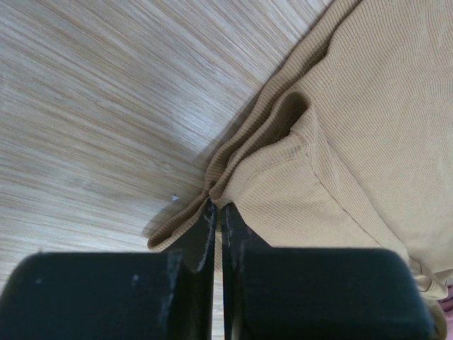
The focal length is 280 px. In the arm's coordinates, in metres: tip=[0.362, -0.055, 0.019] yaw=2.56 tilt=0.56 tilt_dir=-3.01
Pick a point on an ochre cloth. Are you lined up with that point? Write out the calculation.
Ochre cloth: pixel (338, 159)
Where the gripper would land: (215, 198)
Error right in the picture ≈ 0.086 m
Error up in the picture ≈ 0.007 m
Picture right, in the arm's axes = (cos(yaw), sin(yaw)) = (cos(2.56), sin(2.56)) = (-0.836, 0.549)
Picture up, in the arm's axes = (-sin(yaw), cos(yaw)) = (-0.549, -0.836)
Move = error right × picture right + error up × picture up = 0.086 × (-0.836, 0.549) + 0.007 × (-0.549, -0.836) = (-0.076, 0.041) m
New position = tip + move = (0.362, -0.055) + (-0.076, 0.041) = (0.286, -0.014) m
Length of the move = √((-0.076)² + 0.041²) = 0.086 m
Lined up (within 0.02 m)? 0.086 ≥ 0.02, so no
